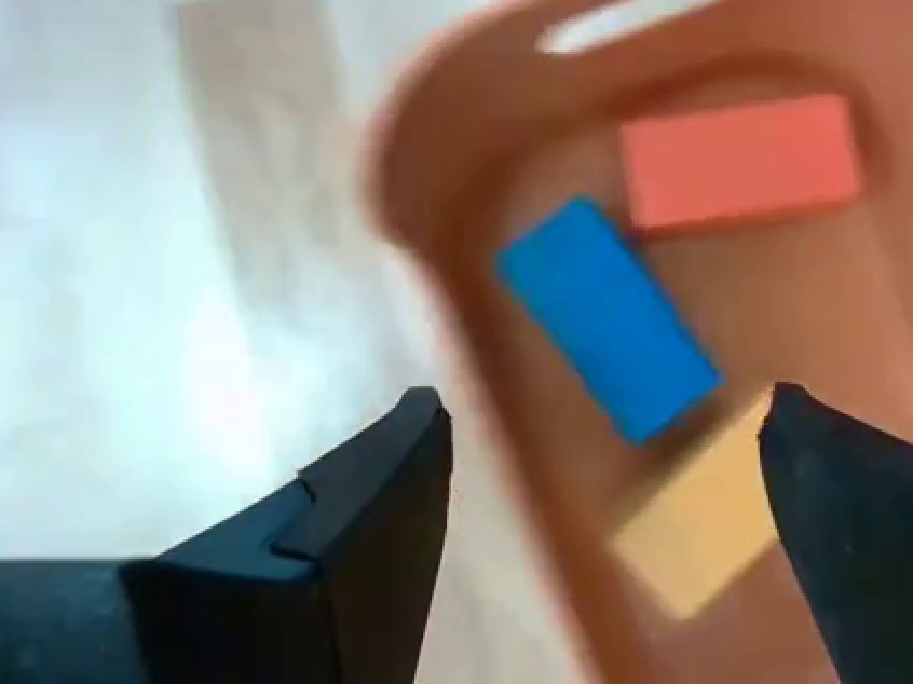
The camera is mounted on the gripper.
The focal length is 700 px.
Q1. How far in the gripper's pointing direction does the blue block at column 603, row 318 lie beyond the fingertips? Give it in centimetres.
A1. 7.2 centimetres.

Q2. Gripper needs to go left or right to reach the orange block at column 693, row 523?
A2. Pretty sure it's right.

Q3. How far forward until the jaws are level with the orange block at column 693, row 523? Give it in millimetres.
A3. About 51 millimetres along the axis.

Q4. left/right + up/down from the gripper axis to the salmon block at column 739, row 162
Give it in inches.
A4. Move 1.7 inches to the right and 1.1 inches up.

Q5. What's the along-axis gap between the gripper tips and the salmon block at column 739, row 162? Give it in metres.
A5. 0.090 metres along the approach axis.

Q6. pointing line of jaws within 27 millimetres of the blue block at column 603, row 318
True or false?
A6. true

